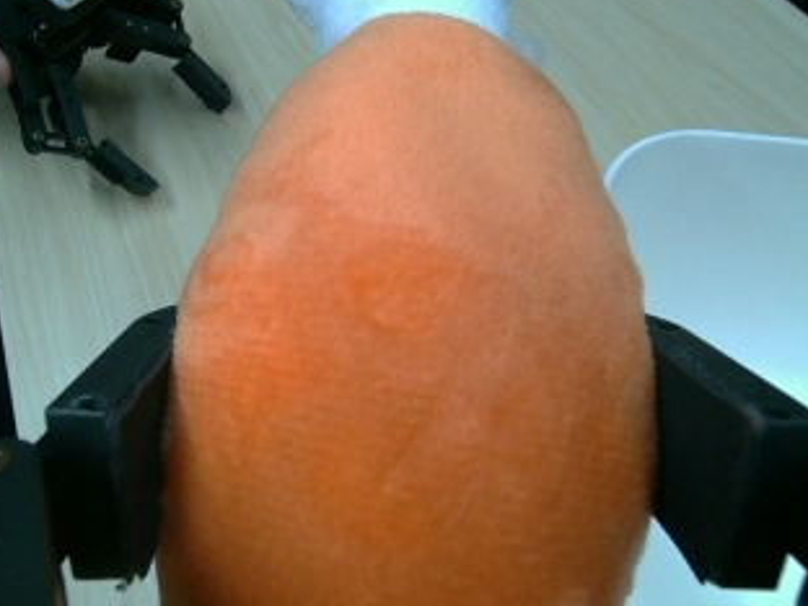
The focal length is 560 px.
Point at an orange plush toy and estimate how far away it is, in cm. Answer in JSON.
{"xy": [410, 431], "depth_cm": 6.0}
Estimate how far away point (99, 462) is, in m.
0.063
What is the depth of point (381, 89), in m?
0.073
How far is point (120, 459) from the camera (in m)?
0.063
